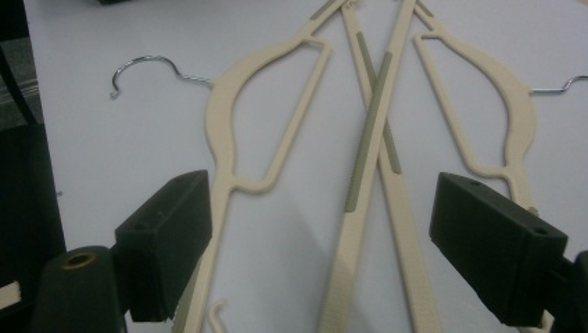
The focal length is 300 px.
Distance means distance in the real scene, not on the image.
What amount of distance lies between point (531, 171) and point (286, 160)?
0.159m

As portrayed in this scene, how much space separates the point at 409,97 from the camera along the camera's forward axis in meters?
0.228

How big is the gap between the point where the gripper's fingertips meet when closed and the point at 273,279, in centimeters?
6.7

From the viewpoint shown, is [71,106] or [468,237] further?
[71,106]

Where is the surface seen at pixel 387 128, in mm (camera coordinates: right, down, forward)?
(66, -26, 210)

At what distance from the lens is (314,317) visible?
0.143 m

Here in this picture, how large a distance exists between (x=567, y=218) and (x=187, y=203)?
213 millimetres

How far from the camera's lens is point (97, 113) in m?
0.211

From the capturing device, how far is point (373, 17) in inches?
11.36

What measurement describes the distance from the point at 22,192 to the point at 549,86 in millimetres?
410

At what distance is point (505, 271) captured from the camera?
0.230 ft

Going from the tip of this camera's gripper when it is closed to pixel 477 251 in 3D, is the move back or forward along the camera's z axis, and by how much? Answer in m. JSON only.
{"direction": "back", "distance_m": 0.034}

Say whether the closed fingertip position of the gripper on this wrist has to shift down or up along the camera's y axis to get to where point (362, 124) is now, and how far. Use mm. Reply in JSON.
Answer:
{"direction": "up", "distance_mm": 36}

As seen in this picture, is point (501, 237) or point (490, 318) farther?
point (490, 318)

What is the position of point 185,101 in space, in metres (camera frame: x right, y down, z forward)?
(-0.079, -0.047, 0.220)

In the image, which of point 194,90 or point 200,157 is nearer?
point 200,157

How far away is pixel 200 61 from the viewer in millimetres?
245

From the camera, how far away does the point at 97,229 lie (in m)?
0.164

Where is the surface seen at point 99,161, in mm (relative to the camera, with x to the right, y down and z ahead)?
(-123, -3, 189)

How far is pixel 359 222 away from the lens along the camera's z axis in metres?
0.169

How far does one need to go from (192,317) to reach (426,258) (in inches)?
4.80

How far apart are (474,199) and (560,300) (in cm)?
2.7

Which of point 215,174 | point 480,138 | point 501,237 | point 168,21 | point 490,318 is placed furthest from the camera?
point 168,21

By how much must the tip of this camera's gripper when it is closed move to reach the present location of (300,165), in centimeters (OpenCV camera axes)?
(-0.5, -0.7, 7.9)

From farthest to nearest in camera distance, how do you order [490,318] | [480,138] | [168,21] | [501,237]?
[168,21]
[480,138]
[490,318]
[501,237]

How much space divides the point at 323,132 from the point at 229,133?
0.064m

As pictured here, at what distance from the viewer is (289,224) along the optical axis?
0.555 feet
